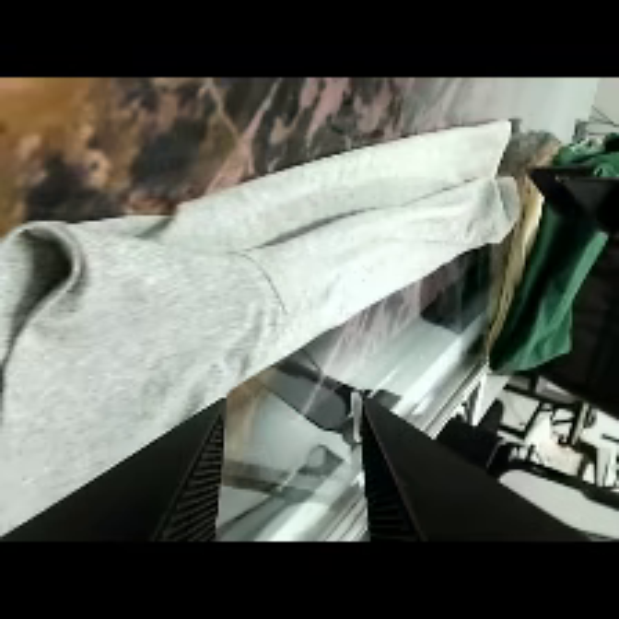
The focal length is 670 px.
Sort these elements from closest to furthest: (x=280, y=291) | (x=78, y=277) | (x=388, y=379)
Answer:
(x=78, y=277), (x=280, y=291), (x=388, y=379)

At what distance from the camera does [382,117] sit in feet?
1.587

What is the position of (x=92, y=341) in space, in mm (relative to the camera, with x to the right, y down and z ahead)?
(-90, 10, 304)

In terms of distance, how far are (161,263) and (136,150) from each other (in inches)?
2.15

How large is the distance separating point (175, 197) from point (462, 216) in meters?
0.385

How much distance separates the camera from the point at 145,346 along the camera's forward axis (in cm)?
33.3

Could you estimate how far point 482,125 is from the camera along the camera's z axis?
62.7 cm

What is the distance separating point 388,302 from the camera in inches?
24.73

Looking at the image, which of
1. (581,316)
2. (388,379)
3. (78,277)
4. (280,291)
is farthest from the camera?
(581,316)

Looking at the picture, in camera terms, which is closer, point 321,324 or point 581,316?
point 321,324

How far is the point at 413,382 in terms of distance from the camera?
755mm

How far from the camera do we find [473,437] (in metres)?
0.822

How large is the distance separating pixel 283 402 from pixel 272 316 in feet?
0.413

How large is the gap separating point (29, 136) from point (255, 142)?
0.472 ft

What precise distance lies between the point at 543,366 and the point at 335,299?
1.434m

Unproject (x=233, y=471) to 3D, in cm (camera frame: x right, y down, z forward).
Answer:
(-4.1, 11.2, 49.1)

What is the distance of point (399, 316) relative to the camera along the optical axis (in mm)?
670

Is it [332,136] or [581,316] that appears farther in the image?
[581,316]

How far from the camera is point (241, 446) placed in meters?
0.489

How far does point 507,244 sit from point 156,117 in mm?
708

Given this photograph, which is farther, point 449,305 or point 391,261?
point 449,305

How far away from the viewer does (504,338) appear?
979mm

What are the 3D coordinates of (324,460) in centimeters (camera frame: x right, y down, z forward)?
(3.4, 13.3, 62.8)
